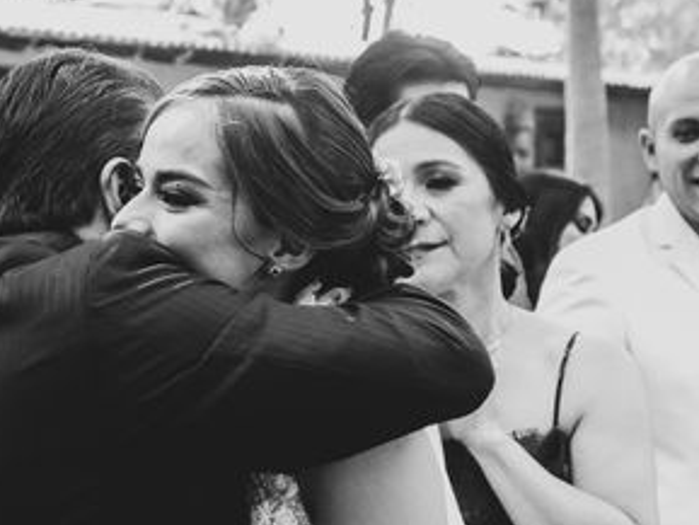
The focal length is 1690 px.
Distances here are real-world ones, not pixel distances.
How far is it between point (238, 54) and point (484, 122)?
14.9 metres

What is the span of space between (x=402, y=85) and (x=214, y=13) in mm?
16294

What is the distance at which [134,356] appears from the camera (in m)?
1.67

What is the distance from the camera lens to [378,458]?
181 centimetres

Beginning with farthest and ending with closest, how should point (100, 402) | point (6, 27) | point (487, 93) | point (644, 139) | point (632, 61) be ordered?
point (632, 61) > point (487, 93) > point (6, 27) > point (644, 139) > point (100, 402)

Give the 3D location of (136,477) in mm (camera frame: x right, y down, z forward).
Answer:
(-213, 216, 1688)

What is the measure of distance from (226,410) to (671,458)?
2170 millimetres

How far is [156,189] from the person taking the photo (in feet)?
6.13

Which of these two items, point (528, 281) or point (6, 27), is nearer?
point (528, 281)

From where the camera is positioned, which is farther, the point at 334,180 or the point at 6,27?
the point at 6,27

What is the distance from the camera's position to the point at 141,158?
1906 millimetres

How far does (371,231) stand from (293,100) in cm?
18

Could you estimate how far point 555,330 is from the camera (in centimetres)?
300

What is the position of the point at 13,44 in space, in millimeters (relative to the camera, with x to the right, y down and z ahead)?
(-3291, -2139, 16464)

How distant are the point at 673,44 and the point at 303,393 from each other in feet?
149

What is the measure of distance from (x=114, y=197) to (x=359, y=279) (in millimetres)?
321

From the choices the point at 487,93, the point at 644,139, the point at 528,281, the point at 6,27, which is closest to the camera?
the point at 644,139

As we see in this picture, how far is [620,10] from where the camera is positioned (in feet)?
156

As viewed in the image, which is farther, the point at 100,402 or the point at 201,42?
the point at 201,42

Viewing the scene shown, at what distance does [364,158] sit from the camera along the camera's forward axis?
6.34ft

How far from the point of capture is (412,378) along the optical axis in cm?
177

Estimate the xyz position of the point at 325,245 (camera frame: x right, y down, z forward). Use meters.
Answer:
(-0.03, -0.02, 1.90)

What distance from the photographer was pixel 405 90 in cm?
383
